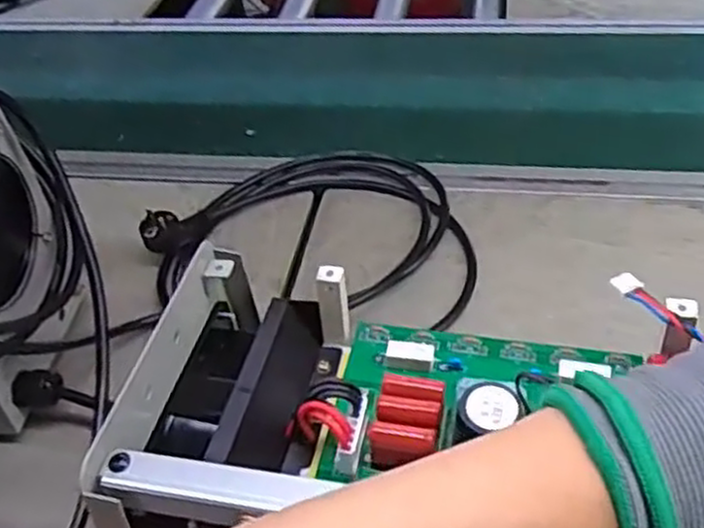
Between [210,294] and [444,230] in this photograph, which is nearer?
[210,294]

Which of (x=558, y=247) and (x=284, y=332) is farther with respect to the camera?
(x=558, y=247)

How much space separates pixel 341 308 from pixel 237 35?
85.8 centimetres

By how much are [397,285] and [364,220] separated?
11.3cm

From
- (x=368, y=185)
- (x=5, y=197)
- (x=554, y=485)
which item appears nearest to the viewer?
(x=554, y=485)

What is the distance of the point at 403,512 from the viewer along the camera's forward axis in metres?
0.21

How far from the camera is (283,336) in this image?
34.8 centimetres

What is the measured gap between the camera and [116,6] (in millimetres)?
1317

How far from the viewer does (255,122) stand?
0.86 metres

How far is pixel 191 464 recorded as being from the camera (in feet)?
0.97

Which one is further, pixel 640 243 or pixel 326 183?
pixel 326 183

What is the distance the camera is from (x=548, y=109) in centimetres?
86.9

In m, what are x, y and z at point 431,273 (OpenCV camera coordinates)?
(0.071, 0.008, 0.662)

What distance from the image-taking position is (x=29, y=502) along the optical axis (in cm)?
59.5

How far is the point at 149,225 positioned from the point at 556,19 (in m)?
0.66

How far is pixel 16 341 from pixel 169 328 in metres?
0.27

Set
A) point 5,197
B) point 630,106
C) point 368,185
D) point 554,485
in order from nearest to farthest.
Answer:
point 554,485 < point 5,197 < point 368,185 < point 630,106

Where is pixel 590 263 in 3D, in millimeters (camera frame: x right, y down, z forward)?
(215, -1, 670)

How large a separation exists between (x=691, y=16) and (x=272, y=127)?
0.61m

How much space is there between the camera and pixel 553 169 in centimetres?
79.1

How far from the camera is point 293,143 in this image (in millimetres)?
860

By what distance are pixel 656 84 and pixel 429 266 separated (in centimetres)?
42.2

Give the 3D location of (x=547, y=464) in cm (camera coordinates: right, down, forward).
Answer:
(5.5, 5.6, 21.5)
